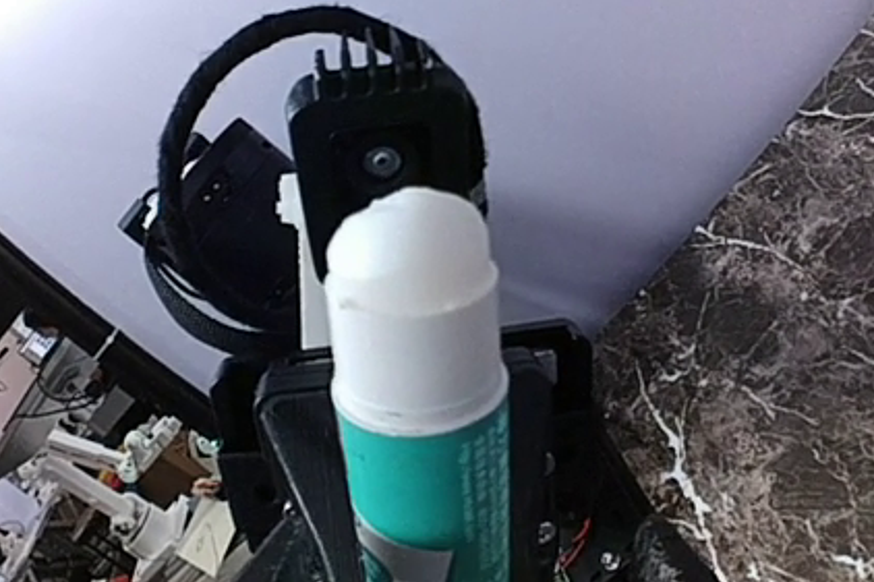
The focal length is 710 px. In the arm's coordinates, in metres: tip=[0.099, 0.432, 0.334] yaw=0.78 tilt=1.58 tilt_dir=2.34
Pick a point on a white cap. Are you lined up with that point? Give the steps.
White cap: at (413, 272)
Going straight down, the gripper lands at: (472, 549)
Error right in the image ≈ 0.027 m, after correcting for the viewing angle (in raw pixels, the point is left of the landing spot)
Error up in the image ≈ 0.004 m
Image right, in the arm's axes = (cos(yaw), sin(yaw)) = (cos(0.78), sin(0.78)) = (0.711, 0.703)
Image up, in the arm's axes = (-sin(yaw), cos(yaw)) = (-0.703, 0.711)
Move = error right × image right + error up × image up = 0.027 × (0.711, 0.703) + 0.004 × (-0.703, 0.711) = (0.016, 0.022) m
Target = tip + move = (0.099, 0.432) + (0.016, 0.022) = (0.115, 0.454) m
Distance to move = √(0.016² + 0.022²) = 0.027 m
Lined up (within 0.02 m)? 0.027 ≥ 0.02, so no
